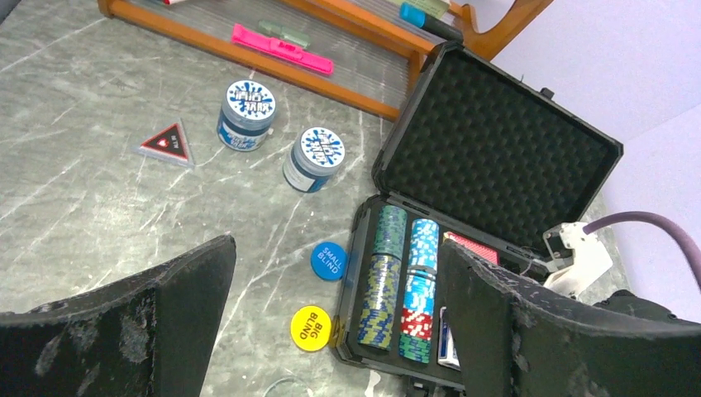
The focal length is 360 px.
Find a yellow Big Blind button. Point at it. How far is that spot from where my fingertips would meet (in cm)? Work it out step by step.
Where the fingertips would meet: at (334, 242), depth ~ 14.9 cm
Yellow Big Blind button: at (310, 327), depth ~ 41.6 cm
Forward = object depth - fingertip depth = 41.6 - 14.9 = 26.7 cm
Right of the fingertips ~ -4.0 cm
Down from the fingertips ~ 13.0 cm
Total distance = sqrt(forward**2 + right**2 + down**2) = sqrt(26.7**2 + (-4.0)**2 + 13.0**2) = 30.0 cm
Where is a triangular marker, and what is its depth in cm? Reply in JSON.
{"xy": [166, 146], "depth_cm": 42.5}
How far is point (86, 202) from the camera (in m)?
0.373
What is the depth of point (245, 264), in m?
0.418
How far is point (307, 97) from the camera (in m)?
0.566
